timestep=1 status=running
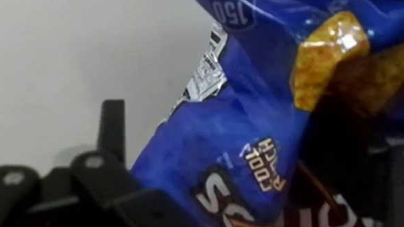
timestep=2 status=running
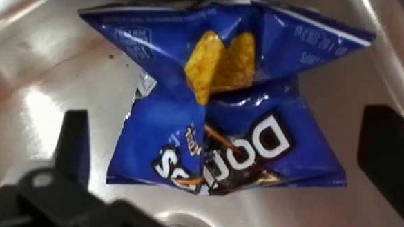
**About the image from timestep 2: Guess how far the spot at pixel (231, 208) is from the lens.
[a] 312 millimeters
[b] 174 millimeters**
[a]

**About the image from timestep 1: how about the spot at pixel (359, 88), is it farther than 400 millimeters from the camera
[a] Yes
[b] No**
[b]

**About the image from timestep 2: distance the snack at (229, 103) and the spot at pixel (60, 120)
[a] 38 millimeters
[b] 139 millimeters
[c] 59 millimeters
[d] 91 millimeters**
[b]

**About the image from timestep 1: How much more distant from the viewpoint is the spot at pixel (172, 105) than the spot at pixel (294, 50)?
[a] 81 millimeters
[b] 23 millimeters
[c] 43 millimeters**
[a]

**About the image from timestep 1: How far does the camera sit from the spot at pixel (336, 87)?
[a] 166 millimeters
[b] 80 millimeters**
[a]

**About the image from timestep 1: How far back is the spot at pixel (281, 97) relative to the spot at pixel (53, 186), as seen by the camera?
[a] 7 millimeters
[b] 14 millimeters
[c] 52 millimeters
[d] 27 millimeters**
[c]

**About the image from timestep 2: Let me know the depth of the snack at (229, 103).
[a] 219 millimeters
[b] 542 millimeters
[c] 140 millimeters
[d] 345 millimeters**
[a]

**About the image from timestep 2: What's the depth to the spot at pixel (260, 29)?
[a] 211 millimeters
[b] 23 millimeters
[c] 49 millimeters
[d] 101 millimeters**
[a]

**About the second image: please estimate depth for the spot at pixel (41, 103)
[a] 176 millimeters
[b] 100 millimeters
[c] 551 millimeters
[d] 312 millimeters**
[d]

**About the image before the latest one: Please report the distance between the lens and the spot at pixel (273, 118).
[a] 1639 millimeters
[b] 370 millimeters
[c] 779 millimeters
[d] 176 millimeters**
[d]

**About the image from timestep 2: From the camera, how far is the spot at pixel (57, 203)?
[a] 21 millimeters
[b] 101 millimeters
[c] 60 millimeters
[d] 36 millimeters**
[b]

